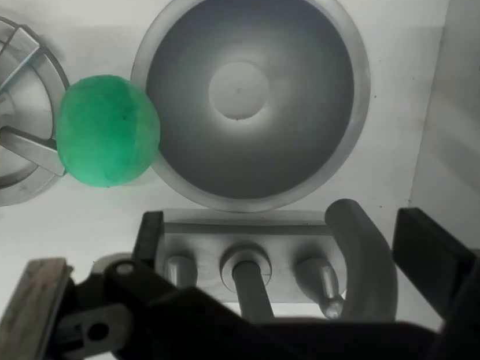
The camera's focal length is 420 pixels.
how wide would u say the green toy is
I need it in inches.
2.5

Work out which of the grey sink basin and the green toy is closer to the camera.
green toy

